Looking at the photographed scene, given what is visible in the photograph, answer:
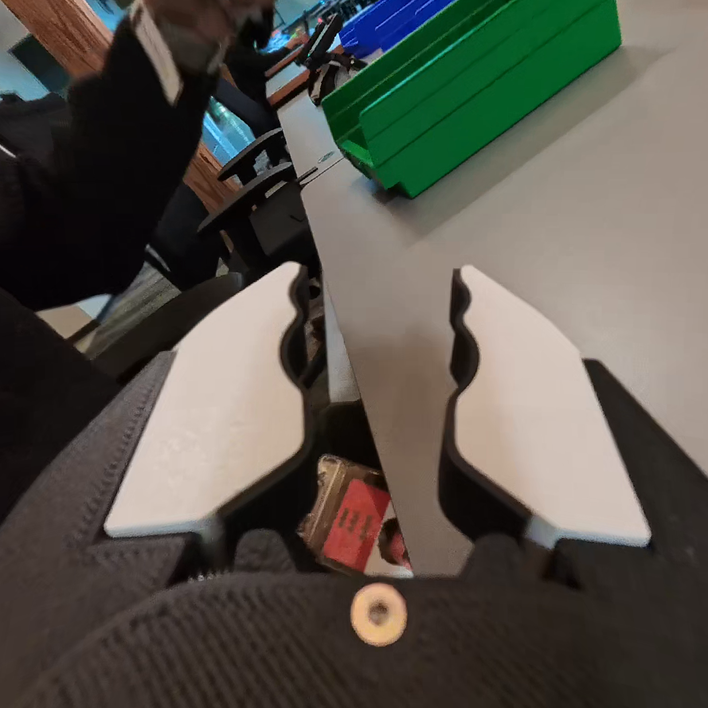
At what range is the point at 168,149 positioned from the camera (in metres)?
0.398

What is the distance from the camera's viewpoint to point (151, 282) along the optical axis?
4210 mm

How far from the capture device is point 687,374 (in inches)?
7.47

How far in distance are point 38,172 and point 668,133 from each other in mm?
506

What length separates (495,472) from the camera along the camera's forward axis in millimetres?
72

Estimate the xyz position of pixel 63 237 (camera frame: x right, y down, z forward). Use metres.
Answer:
(-0.255, -0.108, 0.416)

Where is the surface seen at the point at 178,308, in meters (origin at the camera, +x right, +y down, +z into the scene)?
(-0.180, -0.052, 0.489)

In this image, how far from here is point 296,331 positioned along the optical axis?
102 mm

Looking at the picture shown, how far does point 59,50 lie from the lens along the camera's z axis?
1479 mm

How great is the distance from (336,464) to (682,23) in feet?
1.667

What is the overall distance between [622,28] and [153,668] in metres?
0.630

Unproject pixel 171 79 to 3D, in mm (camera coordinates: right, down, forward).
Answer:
(-134, -205, 327)

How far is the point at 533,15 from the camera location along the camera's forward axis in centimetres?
37.4

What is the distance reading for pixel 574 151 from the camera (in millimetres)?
344

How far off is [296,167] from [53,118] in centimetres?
60.8

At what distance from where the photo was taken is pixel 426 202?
17.20 inches
